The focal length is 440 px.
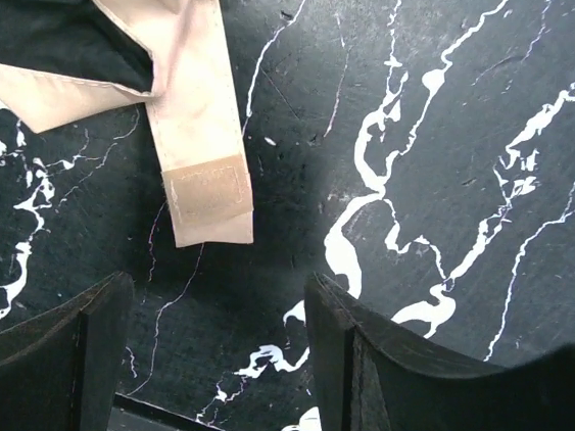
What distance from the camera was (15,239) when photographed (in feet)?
0.530

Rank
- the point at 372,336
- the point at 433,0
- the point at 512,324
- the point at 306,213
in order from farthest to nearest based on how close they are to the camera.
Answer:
the point at 512,324
the point at 306,213
the point at 433,0
the point at 372,336

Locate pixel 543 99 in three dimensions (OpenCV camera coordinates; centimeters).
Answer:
(8.5, -3.9, 15.9)

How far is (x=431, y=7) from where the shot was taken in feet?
0.476

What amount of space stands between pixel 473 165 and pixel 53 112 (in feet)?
0.465

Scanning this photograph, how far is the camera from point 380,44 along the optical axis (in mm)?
148

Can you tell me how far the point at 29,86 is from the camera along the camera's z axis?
120 mm

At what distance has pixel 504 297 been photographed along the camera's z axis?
18.8 cm

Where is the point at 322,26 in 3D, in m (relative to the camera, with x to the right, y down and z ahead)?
(0.011, -0.060, 0.144)

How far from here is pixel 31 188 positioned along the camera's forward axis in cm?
15.5

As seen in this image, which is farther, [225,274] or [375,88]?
[225,274]

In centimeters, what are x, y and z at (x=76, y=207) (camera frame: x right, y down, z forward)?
(-8.0, -0.3, 15.9)

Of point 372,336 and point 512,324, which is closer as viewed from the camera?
point 372,336

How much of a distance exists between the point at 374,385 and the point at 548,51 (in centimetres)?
13.1

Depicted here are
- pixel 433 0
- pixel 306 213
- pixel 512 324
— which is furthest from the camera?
pixel 512 324

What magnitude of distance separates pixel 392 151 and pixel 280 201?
0.142 feet

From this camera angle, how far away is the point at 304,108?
6.03 inches

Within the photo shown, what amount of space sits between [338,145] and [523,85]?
0.207 feet

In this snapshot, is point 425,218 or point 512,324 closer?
point 425,218

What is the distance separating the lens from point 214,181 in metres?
0.154

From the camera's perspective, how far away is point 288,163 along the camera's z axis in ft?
0.524

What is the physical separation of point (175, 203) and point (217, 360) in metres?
0.076

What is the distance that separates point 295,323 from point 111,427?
4.22 inches
